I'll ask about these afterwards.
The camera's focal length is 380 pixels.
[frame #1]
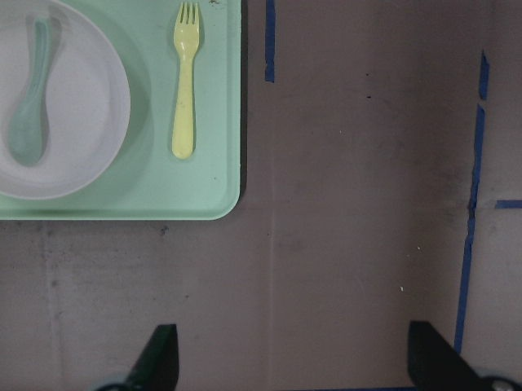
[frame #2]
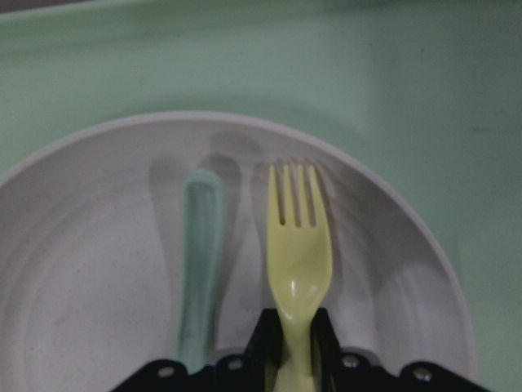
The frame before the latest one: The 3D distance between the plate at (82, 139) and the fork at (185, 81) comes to 12 cm.
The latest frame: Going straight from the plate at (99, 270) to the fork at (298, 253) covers 8 cm.
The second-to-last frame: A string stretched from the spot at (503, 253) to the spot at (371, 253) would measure 16 cm.
